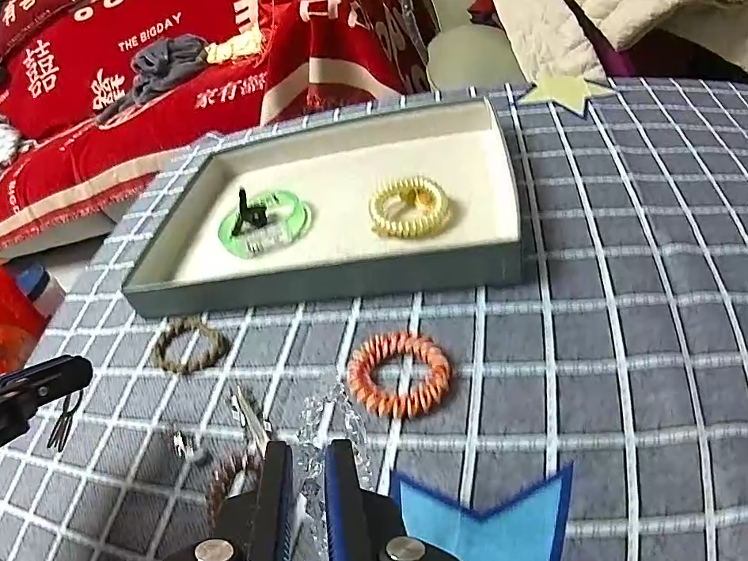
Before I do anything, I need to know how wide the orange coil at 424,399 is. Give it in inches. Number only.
2.2
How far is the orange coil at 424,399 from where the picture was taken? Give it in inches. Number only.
9.3
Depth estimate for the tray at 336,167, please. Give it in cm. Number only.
43.4
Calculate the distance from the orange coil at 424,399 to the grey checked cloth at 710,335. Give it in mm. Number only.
168
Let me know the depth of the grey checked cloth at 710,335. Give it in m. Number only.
0.195
